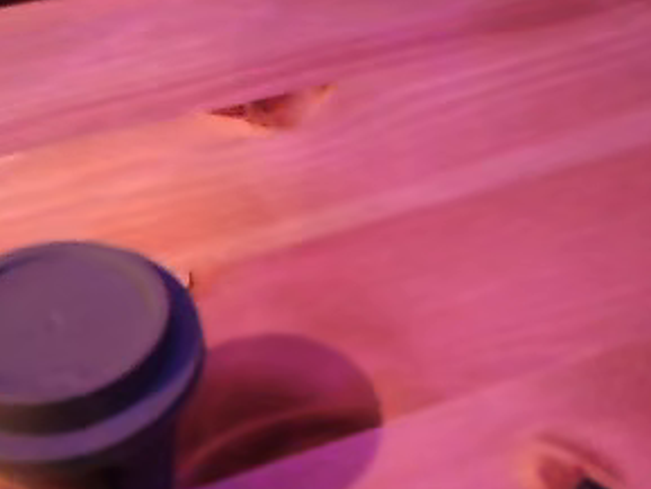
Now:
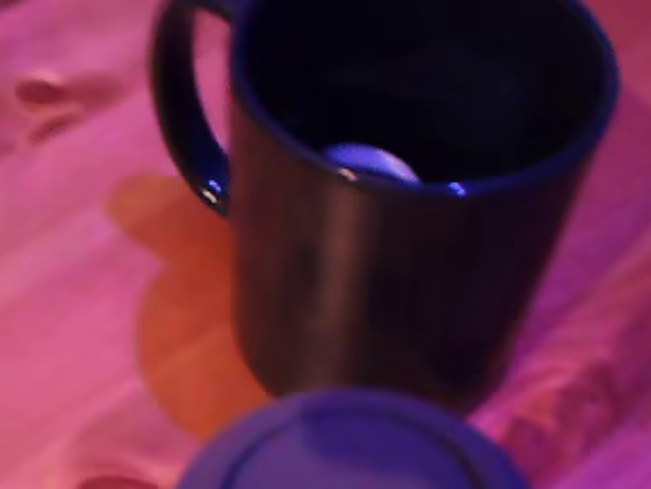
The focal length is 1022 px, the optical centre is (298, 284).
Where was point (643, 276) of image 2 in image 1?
out of view
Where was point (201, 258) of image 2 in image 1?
out of view
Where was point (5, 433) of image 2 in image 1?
out of view
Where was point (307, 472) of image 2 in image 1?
moved
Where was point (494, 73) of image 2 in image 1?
out of view
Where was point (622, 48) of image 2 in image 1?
out of view
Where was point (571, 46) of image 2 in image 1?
out of view
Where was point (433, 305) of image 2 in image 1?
out of view
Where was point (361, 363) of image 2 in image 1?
out of view
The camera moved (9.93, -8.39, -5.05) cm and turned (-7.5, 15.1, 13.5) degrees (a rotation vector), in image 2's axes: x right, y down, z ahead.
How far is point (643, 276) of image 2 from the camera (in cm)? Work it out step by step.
Match in image 1: out of view, so can't triangulate
Depth ≈ 30.5 cm
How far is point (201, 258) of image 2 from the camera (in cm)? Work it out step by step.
Match in image 1: out of view, so can't triangulate
Depth ≈ 30.0 cm
